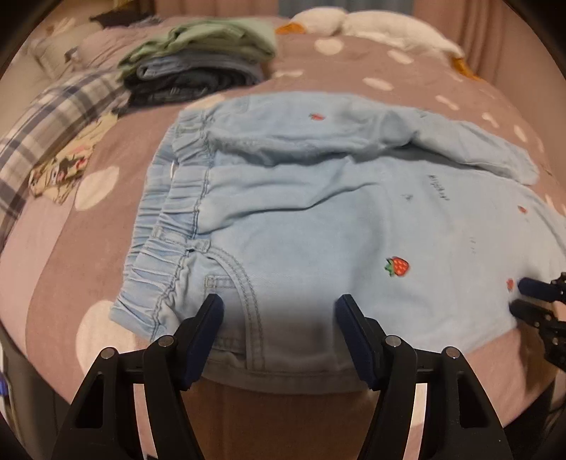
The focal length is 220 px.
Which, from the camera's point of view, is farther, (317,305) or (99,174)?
(99,174)

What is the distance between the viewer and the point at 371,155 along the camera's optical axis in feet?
0.52

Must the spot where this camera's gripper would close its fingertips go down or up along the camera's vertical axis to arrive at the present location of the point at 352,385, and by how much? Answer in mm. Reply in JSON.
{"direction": "down", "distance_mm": 35}

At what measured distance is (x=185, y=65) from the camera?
0.686ft

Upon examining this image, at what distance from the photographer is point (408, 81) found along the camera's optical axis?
0.30m

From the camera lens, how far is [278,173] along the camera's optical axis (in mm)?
146

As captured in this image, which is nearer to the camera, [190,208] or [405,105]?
[190,208]

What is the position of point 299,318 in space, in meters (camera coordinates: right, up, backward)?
(0.008, -0.037, -0.100)

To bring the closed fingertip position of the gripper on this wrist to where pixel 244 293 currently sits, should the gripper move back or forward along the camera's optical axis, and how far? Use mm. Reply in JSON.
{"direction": "back", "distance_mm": 25}

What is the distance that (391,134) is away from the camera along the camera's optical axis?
0.492 ft

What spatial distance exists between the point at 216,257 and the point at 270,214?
41mm

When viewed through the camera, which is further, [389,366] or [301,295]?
[301,295]

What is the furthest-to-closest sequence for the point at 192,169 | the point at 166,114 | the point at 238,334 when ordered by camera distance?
the point at 166,114 → the point at 192,169 → the point at 238,334

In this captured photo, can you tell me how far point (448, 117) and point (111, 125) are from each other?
0.55m

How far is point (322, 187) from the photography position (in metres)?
0.14

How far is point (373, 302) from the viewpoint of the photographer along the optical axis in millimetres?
106

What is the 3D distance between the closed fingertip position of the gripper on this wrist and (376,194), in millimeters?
94

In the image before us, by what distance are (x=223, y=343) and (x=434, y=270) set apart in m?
0.13

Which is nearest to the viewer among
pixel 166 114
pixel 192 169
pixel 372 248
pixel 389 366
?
pixel 389 366

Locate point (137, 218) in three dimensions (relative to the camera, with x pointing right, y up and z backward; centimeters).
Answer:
(-9.9, 1.5, -12.5)

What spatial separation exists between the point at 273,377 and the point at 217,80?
0.34 meters

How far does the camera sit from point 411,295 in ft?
0.35

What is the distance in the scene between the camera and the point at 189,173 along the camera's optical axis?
0.14 meters

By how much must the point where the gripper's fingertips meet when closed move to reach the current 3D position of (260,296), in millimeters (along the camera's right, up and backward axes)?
(-10, 8, 26)

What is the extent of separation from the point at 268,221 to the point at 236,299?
4.9 centimetres

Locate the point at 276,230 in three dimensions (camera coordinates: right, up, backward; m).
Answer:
(-0.003, 0.006, -0.125)

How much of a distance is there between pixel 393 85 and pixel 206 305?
447 millimetres
